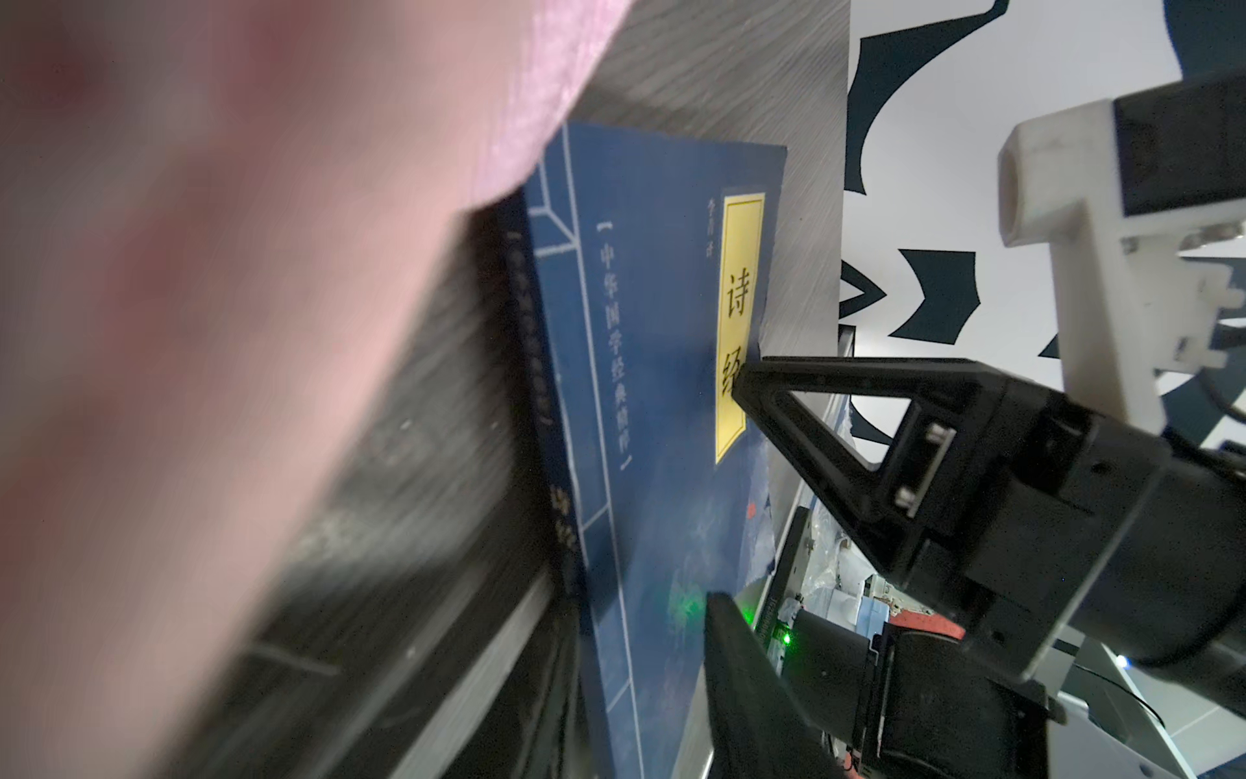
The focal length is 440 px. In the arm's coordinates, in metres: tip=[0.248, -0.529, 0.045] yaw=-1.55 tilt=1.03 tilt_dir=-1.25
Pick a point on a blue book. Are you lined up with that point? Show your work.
Blue book: pixel (638, 222)
Spot straight below the gripper: (588, 604)
Error right in the picture: about 0.011 m
Error up in the picture: about 0.079 m
Picture right, in the arm's axes = (cos(yaw), sin(yaw)) = (cos(-1.55), sin(-1.55)) = (0.021, -1.000)
Picture up, in the arm's axes = (-sin(yaw), cos(yaw)) = (1.000, 0.021)
Move = error right * picture right + error up * picture up = 0.011 * (0.021, -1.000) + 0.079 * (1.000, 0.021) = (0.079, -0.009) m
Goal = tip + move = (0.248, -0.529) + (0.079, -0.009) = (0.327, -0.538) m
Length of the move = sqrt(0.079^2 + (-0.009)^2) = 0.080 m
Lined up (within 0.02 m)? 0.080 >= 0.02, so no
